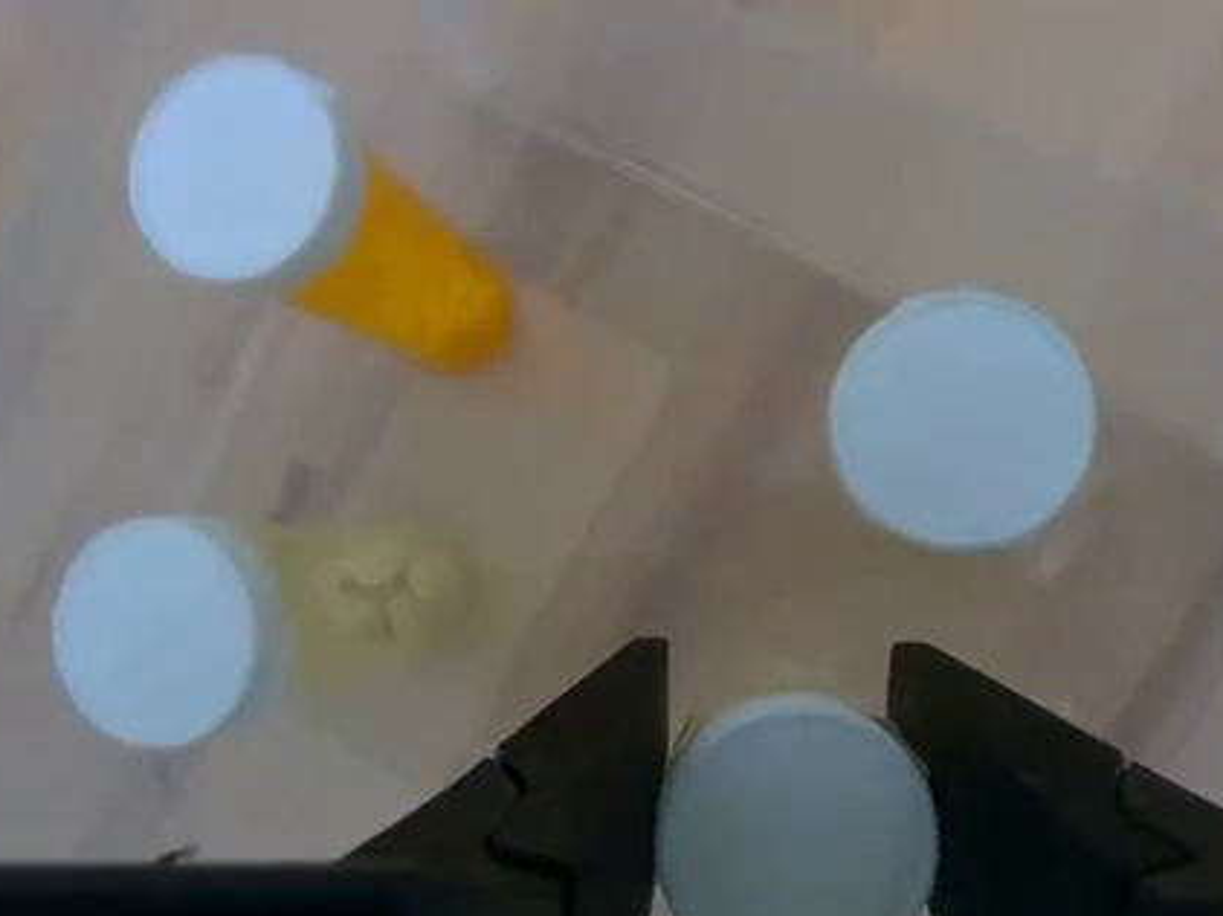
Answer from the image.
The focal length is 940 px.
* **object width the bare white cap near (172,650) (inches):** 1.0
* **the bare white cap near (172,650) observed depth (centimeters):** 10.6
